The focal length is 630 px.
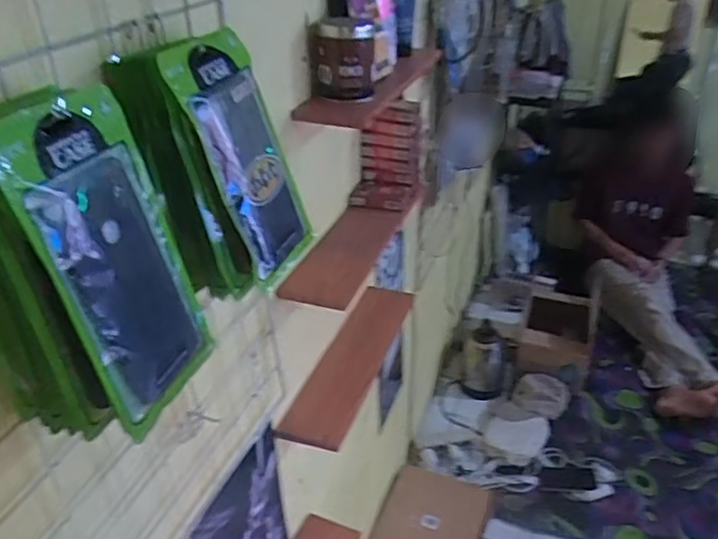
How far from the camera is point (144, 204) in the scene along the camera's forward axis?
1.460ft

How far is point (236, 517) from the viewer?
0.84 metres

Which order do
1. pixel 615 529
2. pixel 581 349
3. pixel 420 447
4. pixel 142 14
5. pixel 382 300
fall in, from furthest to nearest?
pixel 581 349
pixel 420 447
pixel 615 529
pixel 382 300
pixel 142 14

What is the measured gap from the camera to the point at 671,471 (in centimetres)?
181.2

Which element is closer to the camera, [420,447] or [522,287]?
[420,447]

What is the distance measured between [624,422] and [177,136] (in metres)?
1.84

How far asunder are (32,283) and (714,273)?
277.0 cm

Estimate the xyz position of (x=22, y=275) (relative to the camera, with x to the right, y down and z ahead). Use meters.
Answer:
(-0.196, 0.003, 0.376)

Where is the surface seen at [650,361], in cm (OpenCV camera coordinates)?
(101.0, 31.7, 215.2)

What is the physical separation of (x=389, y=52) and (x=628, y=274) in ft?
5.93

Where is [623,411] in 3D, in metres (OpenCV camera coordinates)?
(0.847, 0.455, 1.989)

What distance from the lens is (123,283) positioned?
41.7cm

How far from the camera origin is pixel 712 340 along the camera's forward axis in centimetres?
235.0

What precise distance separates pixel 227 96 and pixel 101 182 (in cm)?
15.0

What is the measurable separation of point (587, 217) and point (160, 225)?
8.350 ft

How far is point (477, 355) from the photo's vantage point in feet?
6.92

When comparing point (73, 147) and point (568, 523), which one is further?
point (568, 523)

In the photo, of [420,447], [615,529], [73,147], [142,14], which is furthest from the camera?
[420,447]

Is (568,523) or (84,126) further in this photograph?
(568,523)

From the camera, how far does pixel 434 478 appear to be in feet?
5.56

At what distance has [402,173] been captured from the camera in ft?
3.47

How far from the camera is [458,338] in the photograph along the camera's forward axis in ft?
7.59

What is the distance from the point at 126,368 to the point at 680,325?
2.31 meters
